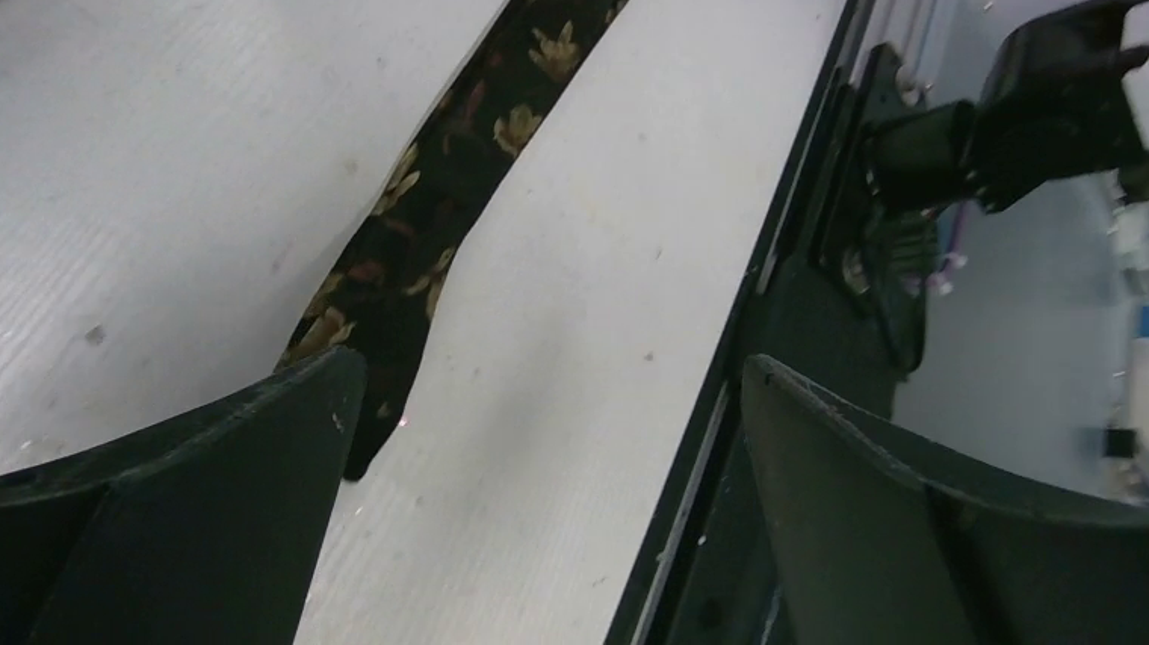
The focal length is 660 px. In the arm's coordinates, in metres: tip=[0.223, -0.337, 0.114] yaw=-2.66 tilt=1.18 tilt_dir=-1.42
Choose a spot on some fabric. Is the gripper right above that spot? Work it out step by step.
Fabric: pixel (372, 308)
Spot straight below the gripper: (391, 377)
Gap right in the image ≈ -0.009 m
Gap up in the image ≈ 0.022 m
Image right, in the arm's axes = (cos(yaw), sin(yaw)) = (cos(-2.66), sin(-2.66)) = (-0.886, -0.463)
Image up, in the arm's axes = (-sin(yaw), cos(yaw)) = (0.463, -0.886)
Move = gap right × image right + gap up × image up = -0.009 × (-0.886, -0.463) + 0.022 × (0.463, -0.886) = (0.018, -0.015) m
New position = tip + move = (0.223, -0.337) + (0.018, -0.015) = (0.241, -0.352) m
Length of the move = √(0.018² + (-0.015)²) = 0.023 m
Lined up (within 0.02 m)? 0.023 ≥ 0.02, so no
